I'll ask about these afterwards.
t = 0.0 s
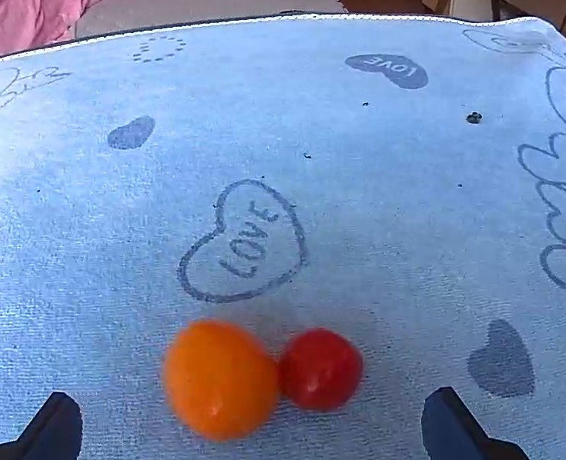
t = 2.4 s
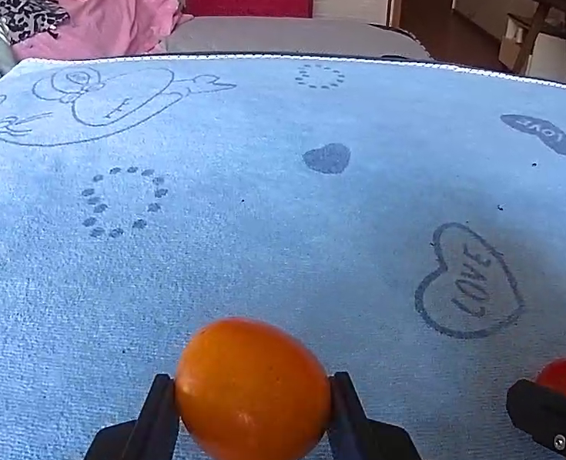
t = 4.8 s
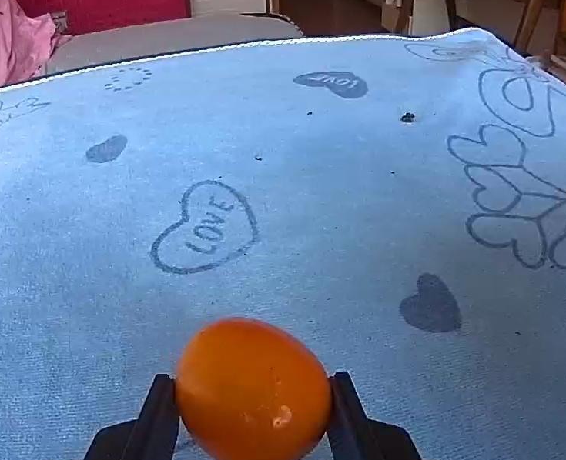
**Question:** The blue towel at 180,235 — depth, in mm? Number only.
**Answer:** 255

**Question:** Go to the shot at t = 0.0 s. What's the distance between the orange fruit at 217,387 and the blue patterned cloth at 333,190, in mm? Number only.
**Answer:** 140

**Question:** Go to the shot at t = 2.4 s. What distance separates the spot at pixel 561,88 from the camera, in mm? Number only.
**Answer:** 483

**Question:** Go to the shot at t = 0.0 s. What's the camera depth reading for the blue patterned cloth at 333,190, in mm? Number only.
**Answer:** 251

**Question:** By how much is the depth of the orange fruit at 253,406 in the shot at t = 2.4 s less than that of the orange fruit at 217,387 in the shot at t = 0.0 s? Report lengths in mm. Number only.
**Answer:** 38

